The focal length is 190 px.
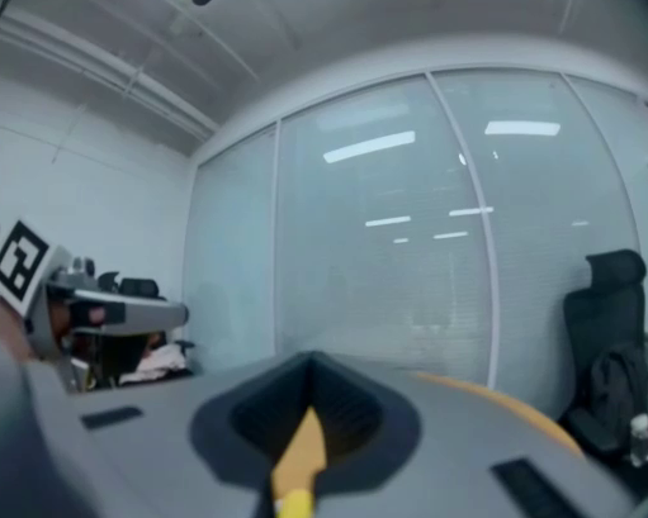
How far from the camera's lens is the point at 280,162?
120.2cm

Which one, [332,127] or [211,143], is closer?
[332,127]

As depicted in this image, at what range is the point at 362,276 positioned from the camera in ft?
2.91

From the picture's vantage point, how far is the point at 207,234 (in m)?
1.45

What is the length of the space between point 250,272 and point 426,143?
4.115ft

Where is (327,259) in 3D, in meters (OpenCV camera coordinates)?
(0.020, 0.000, 0.969)

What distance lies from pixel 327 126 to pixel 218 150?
1148 mm

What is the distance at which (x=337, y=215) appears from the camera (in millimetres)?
978

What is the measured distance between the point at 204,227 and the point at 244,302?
82.6 cm

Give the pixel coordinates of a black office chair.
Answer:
(610, 323)

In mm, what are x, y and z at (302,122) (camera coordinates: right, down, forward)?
(-139, -972, 1183)

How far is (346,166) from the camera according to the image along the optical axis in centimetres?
99.4

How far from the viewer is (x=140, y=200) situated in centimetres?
134.7

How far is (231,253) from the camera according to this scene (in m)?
1.28

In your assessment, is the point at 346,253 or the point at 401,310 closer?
the point at 401,310

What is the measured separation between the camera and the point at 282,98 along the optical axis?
1313mm

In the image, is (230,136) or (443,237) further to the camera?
(230,136)

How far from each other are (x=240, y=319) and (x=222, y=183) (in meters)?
1.15
